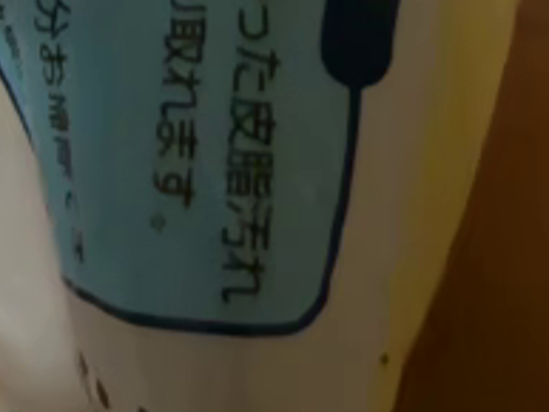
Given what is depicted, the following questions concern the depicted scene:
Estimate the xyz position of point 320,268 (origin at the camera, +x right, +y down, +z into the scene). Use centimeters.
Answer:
(0.3, 0.4, 6.3)

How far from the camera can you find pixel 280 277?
0.062m

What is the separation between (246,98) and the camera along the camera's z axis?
61mm

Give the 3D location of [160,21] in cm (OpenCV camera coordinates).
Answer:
(-0.8, -1.2, 6.1)

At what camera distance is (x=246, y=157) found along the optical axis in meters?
0.061

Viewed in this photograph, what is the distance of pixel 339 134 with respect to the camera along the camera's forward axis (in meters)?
0.062

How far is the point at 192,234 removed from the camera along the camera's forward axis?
0.062m

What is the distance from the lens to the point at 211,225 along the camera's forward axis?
61mm

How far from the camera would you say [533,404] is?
280 mm

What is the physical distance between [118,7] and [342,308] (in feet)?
0.084

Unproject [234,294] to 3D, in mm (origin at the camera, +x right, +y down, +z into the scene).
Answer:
(-3, 6, 62)

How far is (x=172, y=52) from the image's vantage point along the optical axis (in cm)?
6.1

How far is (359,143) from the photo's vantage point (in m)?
0.063
